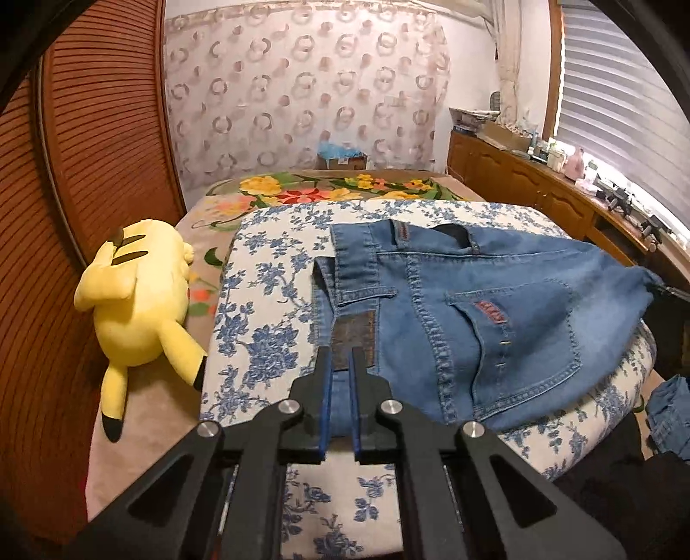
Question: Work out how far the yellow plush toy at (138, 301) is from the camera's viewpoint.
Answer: 37.5cm

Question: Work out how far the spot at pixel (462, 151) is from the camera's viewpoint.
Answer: 193.3cm

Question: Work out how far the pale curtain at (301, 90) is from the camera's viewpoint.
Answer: 158.1cm

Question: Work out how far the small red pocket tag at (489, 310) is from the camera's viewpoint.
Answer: 21.3cm

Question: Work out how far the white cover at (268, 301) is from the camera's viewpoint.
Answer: 28.0cm

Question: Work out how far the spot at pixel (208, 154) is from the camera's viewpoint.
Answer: 172.4cm

